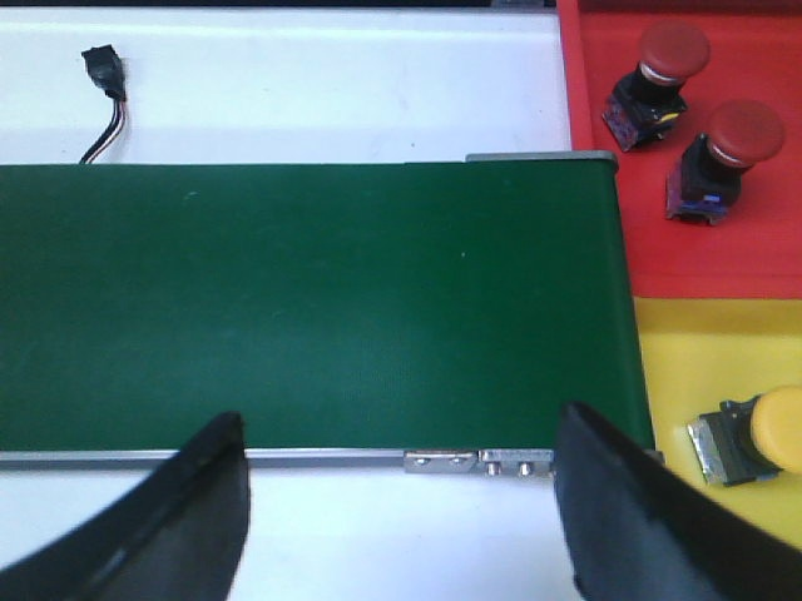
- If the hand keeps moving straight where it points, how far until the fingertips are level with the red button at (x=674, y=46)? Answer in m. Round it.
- 0.26 m
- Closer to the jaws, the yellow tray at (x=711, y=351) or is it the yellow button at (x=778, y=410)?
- The yellow button
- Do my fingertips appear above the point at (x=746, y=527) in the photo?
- Yes
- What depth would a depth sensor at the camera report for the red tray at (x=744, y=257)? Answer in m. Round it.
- 0.37 m
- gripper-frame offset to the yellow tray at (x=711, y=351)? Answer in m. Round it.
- Right by 0.17 m, down by 0.09 m, forward by 0.22 m
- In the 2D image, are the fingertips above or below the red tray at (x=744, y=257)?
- Below
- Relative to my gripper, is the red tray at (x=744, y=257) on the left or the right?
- Right
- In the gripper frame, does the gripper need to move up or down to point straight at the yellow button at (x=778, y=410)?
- Down
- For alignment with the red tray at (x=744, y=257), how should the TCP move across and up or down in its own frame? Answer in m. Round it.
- Right by 0.20 m, down by 0.04 m
